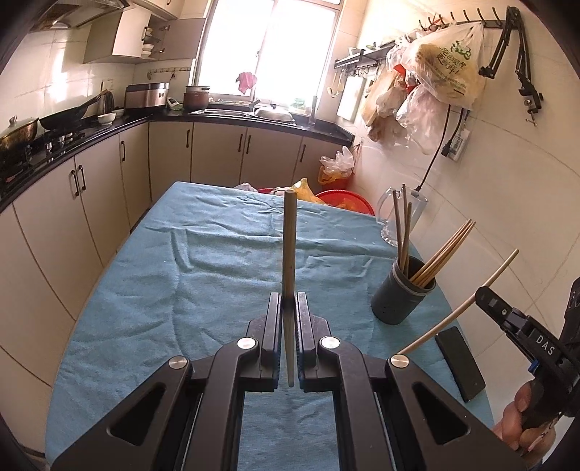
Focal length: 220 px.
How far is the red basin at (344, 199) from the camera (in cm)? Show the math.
True size: about 25.8 cm
Opposite edges: (318, 193), (371, 205)
Size in pixels = sqrt((371 - 318)^2 + (205 - 193)^2) = 54 px
Depth = focal length * true size / size in pixels = 220 * 25.8 / 54 = 105.1 cm
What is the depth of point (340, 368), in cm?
6.6
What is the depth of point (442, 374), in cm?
26.4
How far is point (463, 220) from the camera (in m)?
0.506
